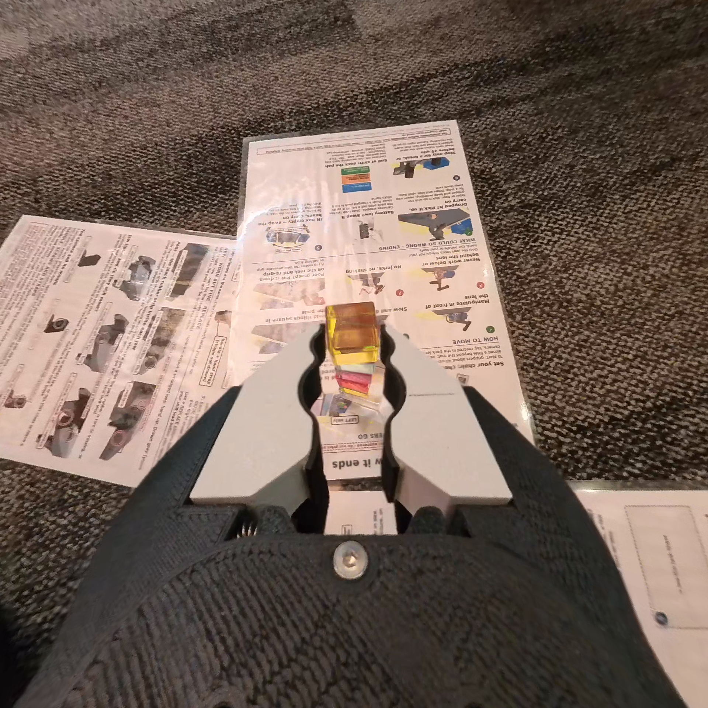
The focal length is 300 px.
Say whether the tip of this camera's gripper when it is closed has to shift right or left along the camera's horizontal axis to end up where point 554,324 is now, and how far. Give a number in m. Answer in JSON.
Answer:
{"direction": "right", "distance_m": 0.206}

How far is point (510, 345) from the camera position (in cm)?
30.2

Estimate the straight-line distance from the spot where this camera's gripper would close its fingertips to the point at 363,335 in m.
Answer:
0.01

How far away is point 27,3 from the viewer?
1.791ft

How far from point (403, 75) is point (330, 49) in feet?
0.42

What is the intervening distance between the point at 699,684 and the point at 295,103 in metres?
0.72

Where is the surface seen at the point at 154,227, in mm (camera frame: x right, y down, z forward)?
(-251, -159, 373)

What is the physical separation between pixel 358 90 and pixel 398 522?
0.55m

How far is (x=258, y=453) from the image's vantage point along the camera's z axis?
2.89 inches

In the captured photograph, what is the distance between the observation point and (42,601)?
10.07 inches

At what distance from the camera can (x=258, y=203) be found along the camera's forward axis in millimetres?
375

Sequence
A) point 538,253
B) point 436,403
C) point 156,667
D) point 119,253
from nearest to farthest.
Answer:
point 156,667 < point 436,403 < point 538,253 < point 119,253

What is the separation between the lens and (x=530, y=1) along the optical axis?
462 mm

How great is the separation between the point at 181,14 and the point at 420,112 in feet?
1.54

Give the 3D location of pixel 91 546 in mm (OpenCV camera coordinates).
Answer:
(-236, 173, 267)

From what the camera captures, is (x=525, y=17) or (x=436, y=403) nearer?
(x=436, y=403)

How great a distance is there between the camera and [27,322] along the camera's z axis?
1.121 feet

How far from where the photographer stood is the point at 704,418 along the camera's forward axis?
270 millimetres

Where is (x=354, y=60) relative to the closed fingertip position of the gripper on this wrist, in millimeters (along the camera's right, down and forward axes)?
(2, -427, 293)

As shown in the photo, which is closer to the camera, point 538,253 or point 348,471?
point 348,471

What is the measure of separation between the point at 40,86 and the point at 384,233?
61.6 centimetres

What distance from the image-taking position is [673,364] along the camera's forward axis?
286 millimetres

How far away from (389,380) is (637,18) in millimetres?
724

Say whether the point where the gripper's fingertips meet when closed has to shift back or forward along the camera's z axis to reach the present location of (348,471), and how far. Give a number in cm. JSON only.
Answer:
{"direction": "forward", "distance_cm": 11.8}

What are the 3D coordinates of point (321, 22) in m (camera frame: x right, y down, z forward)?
(-0.053, -0.533, 0.478)

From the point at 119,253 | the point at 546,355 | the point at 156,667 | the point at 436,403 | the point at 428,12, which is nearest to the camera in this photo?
the point at 156,667

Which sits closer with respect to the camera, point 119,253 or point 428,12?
point 119,253
